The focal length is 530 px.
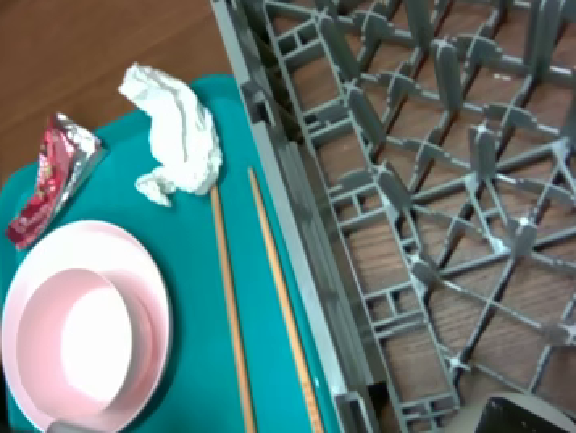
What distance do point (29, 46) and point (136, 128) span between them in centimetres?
20.7

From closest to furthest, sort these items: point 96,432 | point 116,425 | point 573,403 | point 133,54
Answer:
point 96,432 < point 573,403 < point 116,425 < point 133,54

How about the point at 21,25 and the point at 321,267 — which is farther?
the point at 21,25

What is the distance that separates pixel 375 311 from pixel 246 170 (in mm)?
150

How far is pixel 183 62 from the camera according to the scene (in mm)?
474

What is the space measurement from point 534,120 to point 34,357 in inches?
16.25

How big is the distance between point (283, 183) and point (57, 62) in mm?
367

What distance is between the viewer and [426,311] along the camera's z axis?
346 millimetres

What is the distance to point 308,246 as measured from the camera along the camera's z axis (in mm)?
303

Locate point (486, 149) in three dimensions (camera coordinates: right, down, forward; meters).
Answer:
(0.103, -0.035, 0.291)

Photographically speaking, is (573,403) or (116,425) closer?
(573,403)

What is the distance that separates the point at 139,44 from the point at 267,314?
292mm

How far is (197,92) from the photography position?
445 mm

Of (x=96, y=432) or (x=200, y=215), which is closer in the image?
(x=96, y=432)

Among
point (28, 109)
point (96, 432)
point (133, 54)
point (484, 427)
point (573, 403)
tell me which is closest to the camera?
point (484, 427)

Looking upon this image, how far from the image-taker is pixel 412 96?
0.384 meters

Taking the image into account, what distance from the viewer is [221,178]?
42.9 centimetres

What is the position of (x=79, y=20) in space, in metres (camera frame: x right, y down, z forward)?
(-0.220, -0.207, 0.535)

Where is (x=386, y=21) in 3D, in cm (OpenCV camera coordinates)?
(6.7, -13.5, 37.9)

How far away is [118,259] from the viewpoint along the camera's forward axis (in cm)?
43.2

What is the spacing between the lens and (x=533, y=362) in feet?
1.067

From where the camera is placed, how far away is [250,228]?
16.16 inches

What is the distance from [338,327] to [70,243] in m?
0.274
